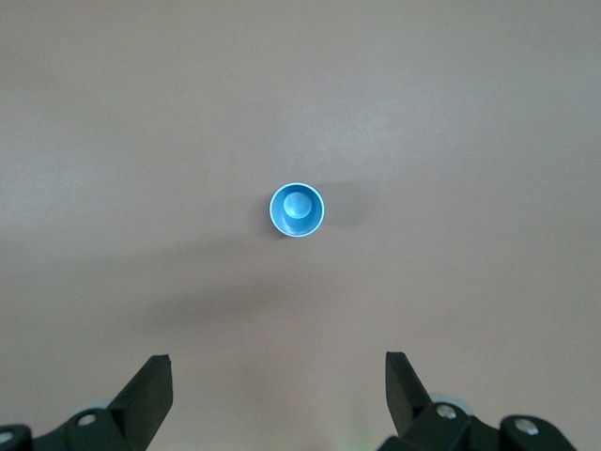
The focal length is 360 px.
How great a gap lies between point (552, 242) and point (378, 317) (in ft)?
1.064

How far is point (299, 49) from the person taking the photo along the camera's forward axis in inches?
22.87

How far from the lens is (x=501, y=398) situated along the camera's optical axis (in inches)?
26.12

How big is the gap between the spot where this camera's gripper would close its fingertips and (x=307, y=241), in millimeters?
465

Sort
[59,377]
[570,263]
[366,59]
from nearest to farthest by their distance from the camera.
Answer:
[366,59] < [570,263] < [59,377]

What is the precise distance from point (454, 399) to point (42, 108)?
883 mm

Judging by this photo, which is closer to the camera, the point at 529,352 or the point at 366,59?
the point at 366,59

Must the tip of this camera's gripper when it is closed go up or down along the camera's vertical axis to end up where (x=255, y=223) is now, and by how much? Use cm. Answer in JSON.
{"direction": "up", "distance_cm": 6.6}

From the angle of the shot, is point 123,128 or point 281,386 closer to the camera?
point 123,128

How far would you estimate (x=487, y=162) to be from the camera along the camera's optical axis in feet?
1.974

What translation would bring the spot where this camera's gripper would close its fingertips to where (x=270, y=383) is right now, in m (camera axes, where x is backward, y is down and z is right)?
(-0.503, 0.229, -0.048)

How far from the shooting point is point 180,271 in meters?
0.638

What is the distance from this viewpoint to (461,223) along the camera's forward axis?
0.617 m

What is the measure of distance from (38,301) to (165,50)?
1.631 ft

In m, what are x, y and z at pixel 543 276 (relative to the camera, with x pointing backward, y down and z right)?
(-0.629, 0.087, 0.420)

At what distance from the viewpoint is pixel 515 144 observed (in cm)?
59.7

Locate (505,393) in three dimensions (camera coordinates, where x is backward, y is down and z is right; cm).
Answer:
(-66.2, 30.6, 37.3)

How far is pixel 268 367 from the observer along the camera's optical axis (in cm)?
66.2

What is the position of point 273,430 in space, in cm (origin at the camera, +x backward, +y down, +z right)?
(-68.1, 38.5, -5.5)

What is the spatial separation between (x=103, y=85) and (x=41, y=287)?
37.2cm

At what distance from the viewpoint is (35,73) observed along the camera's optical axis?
23.39 inches

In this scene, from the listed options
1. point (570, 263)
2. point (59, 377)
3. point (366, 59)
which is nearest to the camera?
point (366, 59)

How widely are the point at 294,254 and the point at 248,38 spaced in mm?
361

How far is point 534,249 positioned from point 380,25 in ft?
1.493

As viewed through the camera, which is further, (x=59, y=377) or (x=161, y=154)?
(x=59, y=377)

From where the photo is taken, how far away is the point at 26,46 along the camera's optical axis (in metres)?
0.588

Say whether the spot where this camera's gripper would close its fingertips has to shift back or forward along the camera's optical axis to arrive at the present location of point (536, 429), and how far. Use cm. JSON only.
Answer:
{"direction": "back", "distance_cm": 7.1}
